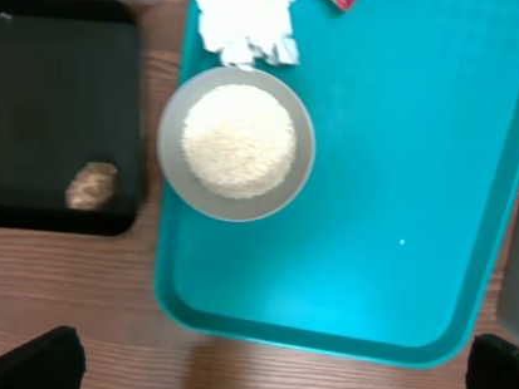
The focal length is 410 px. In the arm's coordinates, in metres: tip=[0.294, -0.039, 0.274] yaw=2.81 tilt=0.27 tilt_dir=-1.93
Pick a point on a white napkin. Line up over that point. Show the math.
White napkin: at (245, 21)
Where the gripper would land: (273, 187)
Error right in the image ≈ -0.023 m
Error up in the image ≈ 0.131 m
Image right, in the arm's axes = (cos(yaw), sin(yaw)) = (cos(2.81), sin(2.81)) = (-0.946, 0.326)
Image up, in the arm's axes = (-sin(yaw), cos(yaw)) = (-0.326, -0.946)
Move = error right × image right + error up × image up = -0.023 × (-0.946, 0.326) + 0.131 × (-0.326, -0.946) = (-0.021, -0.131) m
Goal = tip + move = (0.294, -0.039) + (-0.021, -0.131) = (0.273, -0.170) m
Length of the move = √((-0.021)² + (-0.131)²) = 0.133 m
Lined up to begin with (within 0.02 m)? 0.133 ≥ 0.02, so no
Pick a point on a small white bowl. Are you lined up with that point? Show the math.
Small white bowl: at (223, 208)
Where the gripper would land: (273, 187)
Error right in the image ≈ -0.042 m
Error up in the image ≈ -0.017 m
Image right, in the arm's axes = (cos(yaw), sin(yaw)) = (cos(2.81), sin(2.81)) = (-0.946, 0.326)
Image up, in the arm's axes = (-sin(yaw), cos(yaw)) = (-0.326, -0.946)
Move = error right × image right + error up × image up = -0.042 × (-0.946, 0.326) + (-0.017) × (-0.326, -0.946) = (0.045, 0.002) m
Goal = tip + move = (0.294, -0.039) + (0.045, 0.002) = (0.339, -0.037) m
Length of the move = √(0.045² + 0.002²) = 0.045 m
Lined up (within 0.02 m)? 0.045 ≥ 0.02, so no
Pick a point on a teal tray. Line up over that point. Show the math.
Teal tray: at (348, 277)
Where the gripper would land: (273, 187)
Error right in the image ≈ 0.071 m
Error up in the image ≈ -0.090 m
Image right, in the arm's axes = (cos(yaw), sin(yaw)) = (cos(2.81), sin(2.81)) = (-0.946, 0.326)
Image up, in the arm's axes = (-sin(yaw), cos(yaw)) = (-0.326, -0.946)
Move = error right × image right + error up × image up = 0.071 × (-0.946, 0.326) + (-0.090) × (-0.326, -0.946) = (-0.038, 0.108) m
Goal = tip + move = (0.294, -0.039) + (-0.038, 0.108) = (0.256, 0.069) m
Length of the move = √((-0.038)² + 0.108²) = 0.114 m
Lined up to begin with (within 0.02 m)? 0.114 ≥ 0.02, so no
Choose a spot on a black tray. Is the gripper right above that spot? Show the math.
Black tray: at (5, 65)
Where the gripper would land: (273, 187)
Error right in the image ≈ -0.232 m
Error up in the image ≈ 0.102 m
Image right, in the arm's axes = (cos(yaw), sin(yaw)) = (cos(2.81), sin(2.81)) = (-0.946, 0.326)
Image up, in the arm's axes = (-sin(yaw), cos(yaw)) = (-0.326, -0.946)
Move = error right × image right + error up × image up = -0.232 × (-0.946, 0.326) + 0.102 × (-0.326, -0.946) = (0.186, -0.172) m
Goal = tip + move = (0.294, -0.039) + (0.186, -0.172) = (0.480, -0.211) m
Length of the move = √(0.186² + (-0.172)²) = 0.253 m
Lined up (within 0.02 m)? 0.253 ≥ 0.02, so no
